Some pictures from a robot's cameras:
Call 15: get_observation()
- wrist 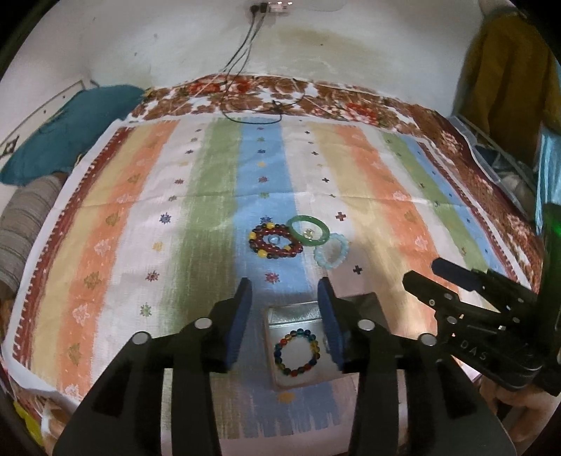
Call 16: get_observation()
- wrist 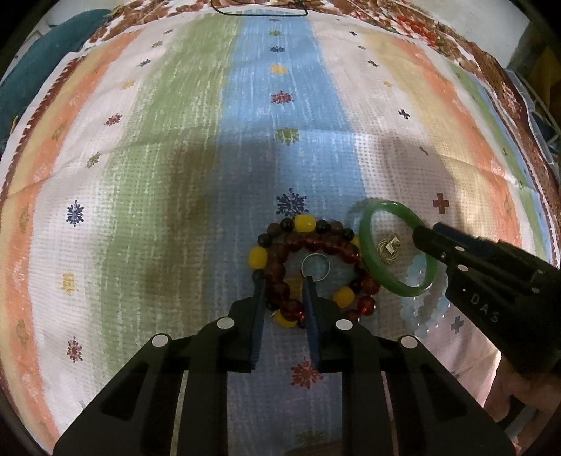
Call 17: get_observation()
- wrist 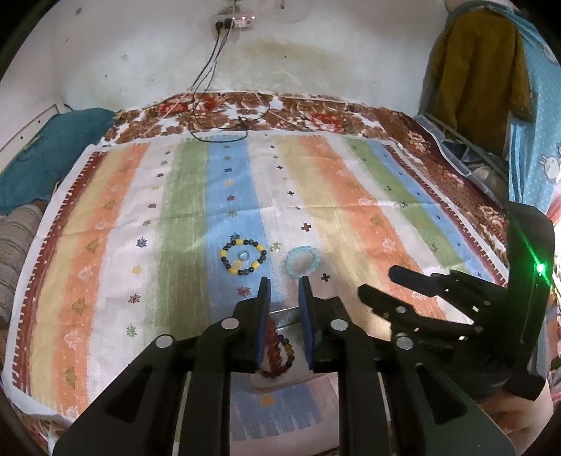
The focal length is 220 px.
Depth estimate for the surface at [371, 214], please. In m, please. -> 0.502 m.
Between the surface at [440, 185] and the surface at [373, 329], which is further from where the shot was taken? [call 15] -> The surface at [440, 185].
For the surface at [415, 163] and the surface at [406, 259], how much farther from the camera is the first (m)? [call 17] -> 0.396 m.
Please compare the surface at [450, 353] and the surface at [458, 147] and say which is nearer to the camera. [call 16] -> The surface at [450, 353].
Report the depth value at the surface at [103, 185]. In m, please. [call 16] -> 0.132 m.
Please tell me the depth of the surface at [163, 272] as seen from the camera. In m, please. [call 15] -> 0.288 m.
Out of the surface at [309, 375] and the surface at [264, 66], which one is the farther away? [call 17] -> The surface at [264, 66].
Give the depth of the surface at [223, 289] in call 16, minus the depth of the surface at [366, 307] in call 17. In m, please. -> -0.203 m.
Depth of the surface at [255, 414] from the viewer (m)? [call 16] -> 0.101 m.
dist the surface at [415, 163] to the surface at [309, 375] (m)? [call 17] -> 0.949 m.
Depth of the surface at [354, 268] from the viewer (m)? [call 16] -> 0.139 m.
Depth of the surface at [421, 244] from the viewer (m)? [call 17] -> 0.459 m.
